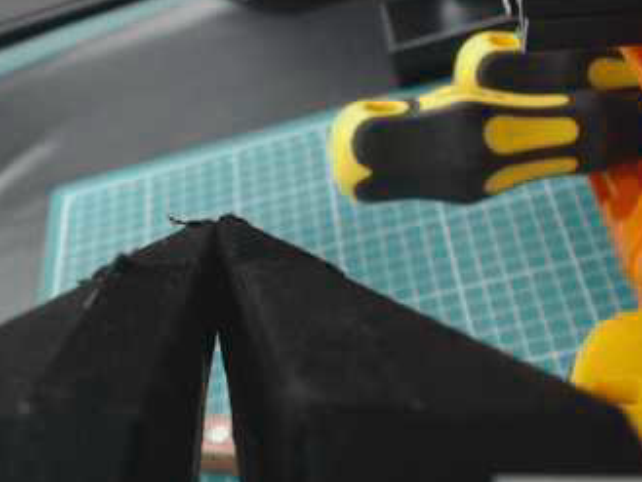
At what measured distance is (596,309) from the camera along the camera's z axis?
51.7 cm

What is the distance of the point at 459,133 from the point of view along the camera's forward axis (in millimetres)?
323

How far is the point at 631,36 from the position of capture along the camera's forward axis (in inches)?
8.30

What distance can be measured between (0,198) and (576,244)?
314 millimetres

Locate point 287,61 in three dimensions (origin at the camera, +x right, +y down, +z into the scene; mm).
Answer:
(-18, -100, 710)

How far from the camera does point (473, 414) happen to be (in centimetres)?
7.8

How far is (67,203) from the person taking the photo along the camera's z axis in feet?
2.157

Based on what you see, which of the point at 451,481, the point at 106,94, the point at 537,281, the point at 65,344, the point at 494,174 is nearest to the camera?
the point at 451,481

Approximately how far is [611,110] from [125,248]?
0.335 m

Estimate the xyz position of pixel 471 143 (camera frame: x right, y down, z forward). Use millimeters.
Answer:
(37, -25, 323)

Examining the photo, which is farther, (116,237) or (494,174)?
(116,237)

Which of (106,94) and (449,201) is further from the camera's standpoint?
(106,94)

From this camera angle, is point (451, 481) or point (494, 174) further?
point (494, 174)

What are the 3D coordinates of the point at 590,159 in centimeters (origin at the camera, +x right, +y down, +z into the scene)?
(6.9, -2.1, 33.3)

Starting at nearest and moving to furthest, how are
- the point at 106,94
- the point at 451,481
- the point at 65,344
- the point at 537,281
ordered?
the point at 451,481 < the point at 65,344 < the point at 537,281 < the point at 106,94

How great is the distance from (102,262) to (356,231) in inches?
4.99

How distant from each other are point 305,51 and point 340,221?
0.501ft

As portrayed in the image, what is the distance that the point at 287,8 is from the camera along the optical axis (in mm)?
748

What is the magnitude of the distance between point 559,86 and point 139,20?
0.479 meters

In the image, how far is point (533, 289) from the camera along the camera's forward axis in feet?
1.755

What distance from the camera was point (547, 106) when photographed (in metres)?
0.332

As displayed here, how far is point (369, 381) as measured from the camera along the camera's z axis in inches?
3.32

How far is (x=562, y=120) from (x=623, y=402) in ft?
0.301
